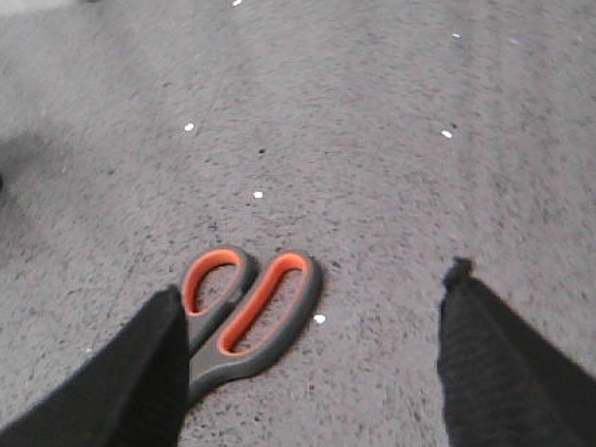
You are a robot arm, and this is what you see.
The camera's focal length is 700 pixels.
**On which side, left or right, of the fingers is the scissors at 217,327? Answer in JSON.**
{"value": "left"}

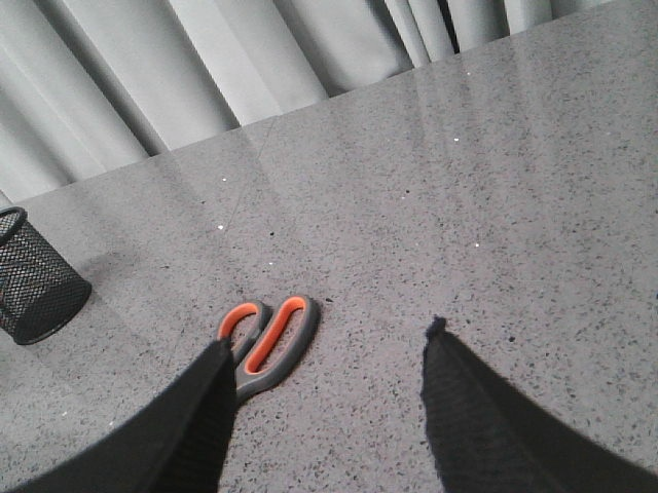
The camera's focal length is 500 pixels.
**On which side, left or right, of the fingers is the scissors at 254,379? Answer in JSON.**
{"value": "left"}

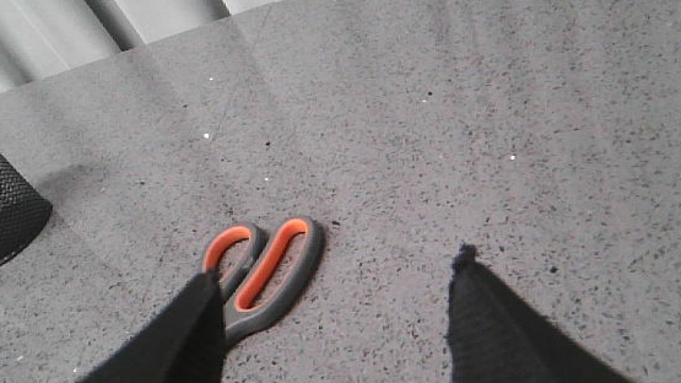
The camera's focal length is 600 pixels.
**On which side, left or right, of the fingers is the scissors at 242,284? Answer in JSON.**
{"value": "left"}

